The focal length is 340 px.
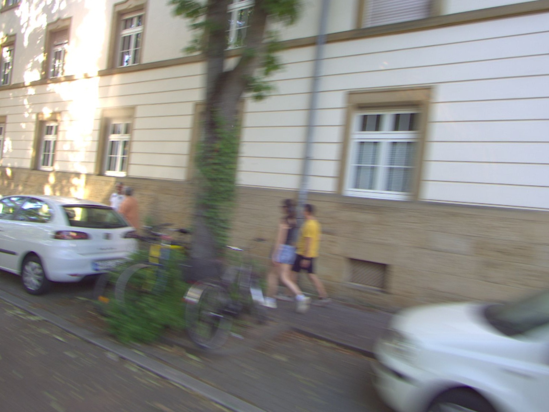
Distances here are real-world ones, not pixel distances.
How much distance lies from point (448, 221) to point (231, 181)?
12.1 ft

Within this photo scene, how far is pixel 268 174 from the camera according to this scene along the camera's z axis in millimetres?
7482

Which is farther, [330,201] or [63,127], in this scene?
[63,127]

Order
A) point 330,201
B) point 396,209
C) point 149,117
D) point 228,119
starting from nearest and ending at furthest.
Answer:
point 228,119, point 396,209, point 330,201, point 149,117

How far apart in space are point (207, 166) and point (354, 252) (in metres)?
3.35

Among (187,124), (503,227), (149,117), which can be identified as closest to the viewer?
(503,227)

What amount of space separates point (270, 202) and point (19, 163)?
35.9 ft

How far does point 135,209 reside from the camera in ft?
27.8

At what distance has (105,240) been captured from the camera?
5398mm

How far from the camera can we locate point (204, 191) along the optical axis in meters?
4.46

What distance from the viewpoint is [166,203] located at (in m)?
8.76

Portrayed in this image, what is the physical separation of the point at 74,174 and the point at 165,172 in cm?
404

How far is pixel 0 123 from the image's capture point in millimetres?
13533

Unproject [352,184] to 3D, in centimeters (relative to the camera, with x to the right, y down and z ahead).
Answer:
(154, -40, 677)

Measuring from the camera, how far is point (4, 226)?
5.31 metres

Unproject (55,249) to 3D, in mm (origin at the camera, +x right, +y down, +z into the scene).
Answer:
(-3172, 611, 4824)

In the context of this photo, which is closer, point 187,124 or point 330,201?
point 330,201

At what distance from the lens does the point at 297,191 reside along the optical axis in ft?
23.5

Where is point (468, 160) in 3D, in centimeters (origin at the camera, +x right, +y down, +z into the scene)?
(319, -72, 569)

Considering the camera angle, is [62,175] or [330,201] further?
[62,175]

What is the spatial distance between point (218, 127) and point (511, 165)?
458cm

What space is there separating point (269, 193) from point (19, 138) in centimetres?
1122

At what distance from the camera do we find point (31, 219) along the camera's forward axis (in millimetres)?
5240
